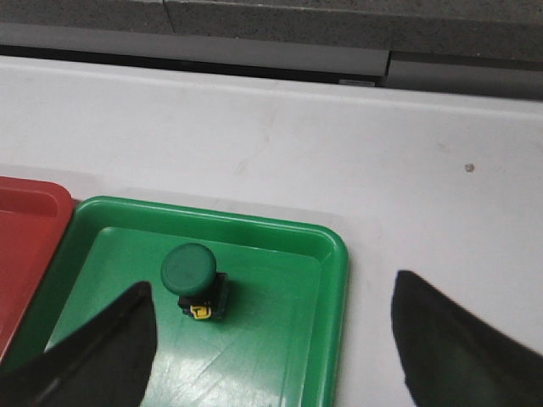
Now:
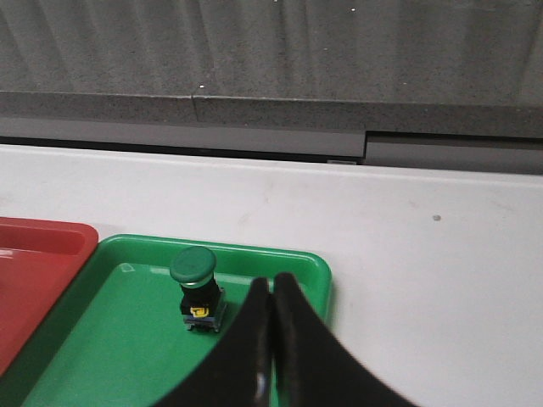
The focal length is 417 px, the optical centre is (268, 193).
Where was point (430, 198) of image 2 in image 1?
[462, 139]
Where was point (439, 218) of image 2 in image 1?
[473, 168]
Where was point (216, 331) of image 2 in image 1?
[220, 319]
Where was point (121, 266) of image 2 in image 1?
[106, 230]
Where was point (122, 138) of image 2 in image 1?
[82, 46]
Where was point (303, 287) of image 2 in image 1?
[315, 262]
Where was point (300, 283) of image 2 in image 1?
[312, 259]
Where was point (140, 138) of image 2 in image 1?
[104, 47]
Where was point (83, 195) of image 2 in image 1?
[45, 129]
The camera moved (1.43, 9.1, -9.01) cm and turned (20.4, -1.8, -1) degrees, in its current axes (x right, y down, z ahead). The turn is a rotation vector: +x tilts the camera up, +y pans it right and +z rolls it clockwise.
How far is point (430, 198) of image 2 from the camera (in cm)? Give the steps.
Match in image 1: (462, 139)
Lens distortion: small
With the camera's turn undone = (462, 139) rotated by (-20.4, 1.8, 1) degrees = (482, 293)
Shift in y = 293 − 198 = 95 px
Pixels from centre = 293 − 193 = 100 px
Depth = (focal length × move down − pixels from centre × move ahead) / shift = (417 × 9.1 − 100 × (-9.01)) / 95 = (3794.7 − (-901)) / 95 = 4695.7 / 95 = 49.4 cm
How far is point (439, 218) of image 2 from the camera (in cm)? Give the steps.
Match in image 1: (473, 168)
Lens distortion: small
With the camera's turn undone = (473, 168) rotated by (-20.4, 1.8, 1) degrees = (499, 325)
Shift in y = 325 − 218 = 107 px
Pixels from centre = 325 − 193 = 132 px
Depth = (focal length × move down − pixels from centre × move ahead) / shift = (417 × 9.1 − 132 × (-9.01)) / 107 = (3794.7 − (-1189.32)) / 107 = 4984.02 / 107 = 46.6 cm
